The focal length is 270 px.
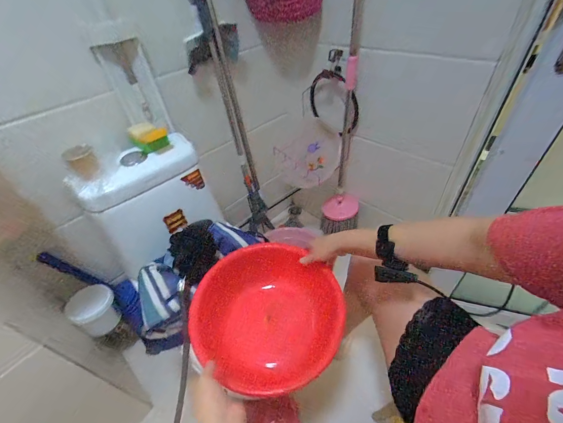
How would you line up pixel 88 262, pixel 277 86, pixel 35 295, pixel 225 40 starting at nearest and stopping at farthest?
pixel 35 295 → pixel 88 262 → pixel 225 40 → pixel 277 86

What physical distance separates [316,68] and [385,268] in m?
0.841

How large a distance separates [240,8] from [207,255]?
0.899m

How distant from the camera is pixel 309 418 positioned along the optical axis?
0.884 m

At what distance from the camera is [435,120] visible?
87.1cm

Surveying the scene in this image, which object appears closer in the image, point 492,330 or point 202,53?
point 492,330

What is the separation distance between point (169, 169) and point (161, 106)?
0.227 meters

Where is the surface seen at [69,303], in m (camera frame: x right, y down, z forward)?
(-0.654, 0.285, 0.820)

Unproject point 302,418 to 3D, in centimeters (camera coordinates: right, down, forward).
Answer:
(7.1, 68.7, 88.4)

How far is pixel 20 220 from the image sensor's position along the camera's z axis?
733 millimetres

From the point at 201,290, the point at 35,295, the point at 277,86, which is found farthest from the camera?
the point at 277,86

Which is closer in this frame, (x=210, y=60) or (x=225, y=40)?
(x=210, y=60)

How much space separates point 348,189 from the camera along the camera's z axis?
4.070ft

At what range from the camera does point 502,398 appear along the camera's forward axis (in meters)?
0.259

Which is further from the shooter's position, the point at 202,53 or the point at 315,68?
the point at 315,68

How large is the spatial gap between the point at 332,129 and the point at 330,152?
10.8 cm

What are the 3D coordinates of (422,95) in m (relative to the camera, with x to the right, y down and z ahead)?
(0.432, -0.354, 0.813)

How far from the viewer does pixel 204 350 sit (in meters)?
0.585

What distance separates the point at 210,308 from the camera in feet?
2.052

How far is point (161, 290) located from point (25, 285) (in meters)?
0.448

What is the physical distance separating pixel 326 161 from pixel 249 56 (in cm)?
52.9

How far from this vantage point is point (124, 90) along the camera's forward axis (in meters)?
0.758
